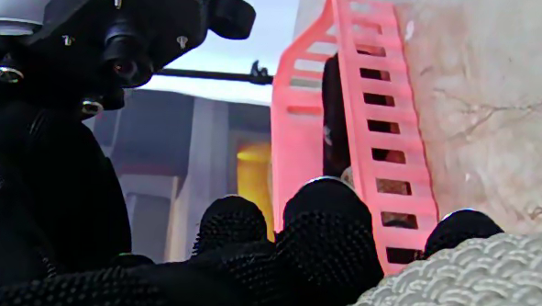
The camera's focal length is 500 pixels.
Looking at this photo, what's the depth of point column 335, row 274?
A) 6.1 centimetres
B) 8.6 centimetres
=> B)
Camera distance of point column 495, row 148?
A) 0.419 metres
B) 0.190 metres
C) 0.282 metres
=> C)
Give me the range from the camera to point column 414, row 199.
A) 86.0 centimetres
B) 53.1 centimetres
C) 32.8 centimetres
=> C)
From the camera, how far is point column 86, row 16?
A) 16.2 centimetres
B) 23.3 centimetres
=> A)
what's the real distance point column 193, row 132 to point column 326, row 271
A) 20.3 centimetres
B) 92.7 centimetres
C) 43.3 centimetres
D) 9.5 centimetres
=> B)
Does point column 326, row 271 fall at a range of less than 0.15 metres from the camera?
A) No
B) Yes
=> B)
